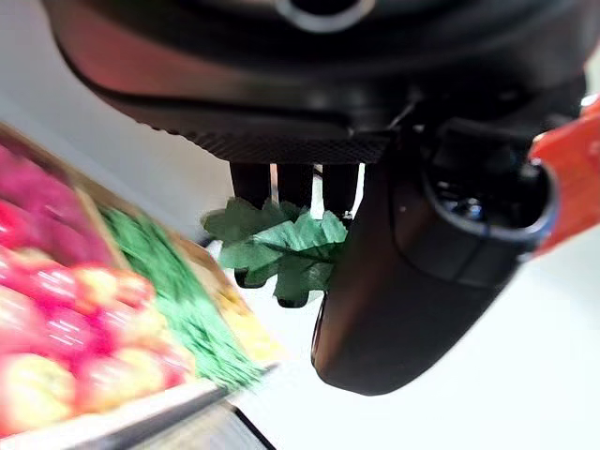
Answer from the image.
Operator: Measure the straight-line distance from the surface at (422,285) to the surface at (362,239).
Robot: ~0.7 inches
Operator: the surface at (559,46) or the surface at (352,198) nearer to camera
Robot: The surface at (559,46)
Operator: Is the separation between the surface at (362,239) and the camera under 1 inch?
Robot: No
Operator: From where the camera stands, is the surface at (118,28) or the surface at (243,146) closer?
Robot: The surface at (118,28)
